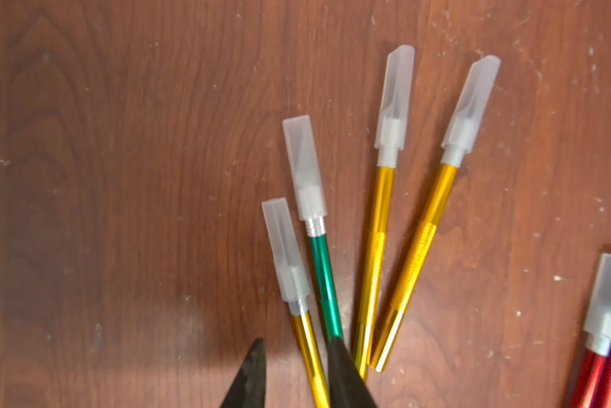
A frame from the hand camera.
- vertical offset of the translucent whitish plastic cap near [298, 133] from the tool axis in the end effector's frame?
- up by 5.7 centimetres
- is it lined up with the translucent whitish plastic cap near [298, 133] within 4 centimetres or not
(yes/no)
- no
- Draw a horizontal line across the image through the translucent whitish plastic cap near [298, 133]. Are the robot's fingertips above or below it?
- below
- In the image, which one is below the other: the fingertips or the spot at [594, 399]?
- the spot at [594, 399]
